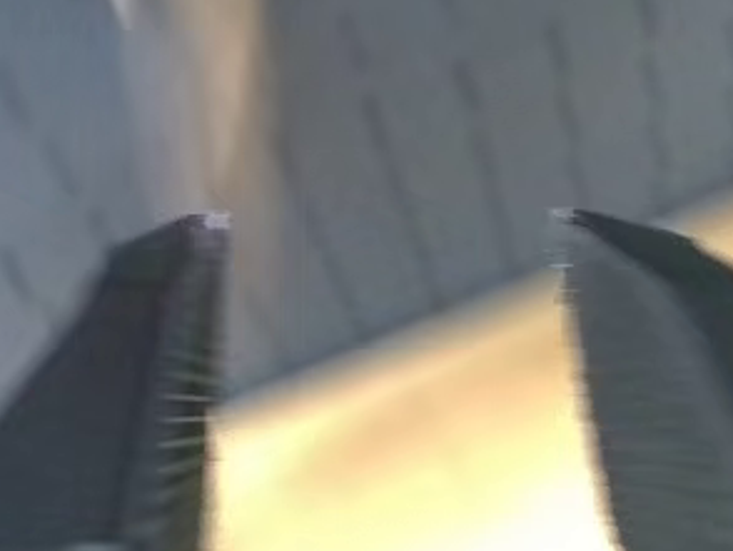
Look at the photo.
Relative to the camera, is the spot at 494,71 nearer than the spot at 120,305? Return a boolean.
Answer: false
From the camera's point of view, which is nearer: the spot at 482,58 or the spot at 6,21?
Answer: spot at 6,21
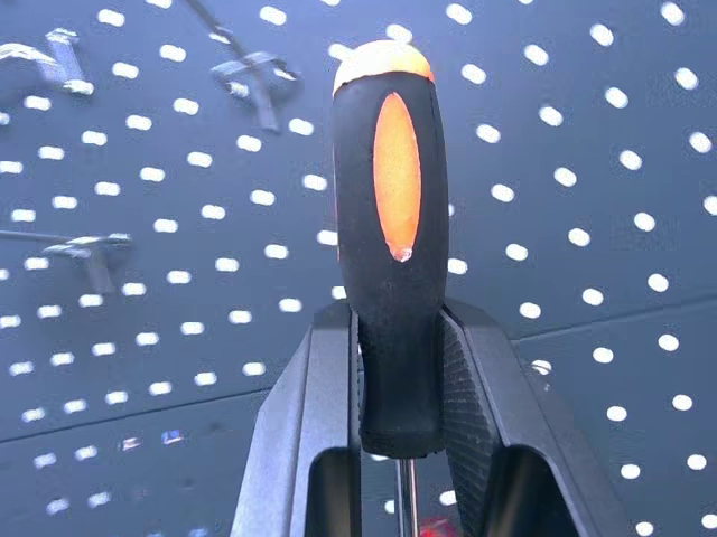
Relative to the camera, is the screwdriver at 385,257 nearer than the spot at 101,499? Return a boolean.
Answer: true
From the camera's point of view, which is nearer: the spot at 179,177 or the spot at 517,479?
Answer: spot at 517,479
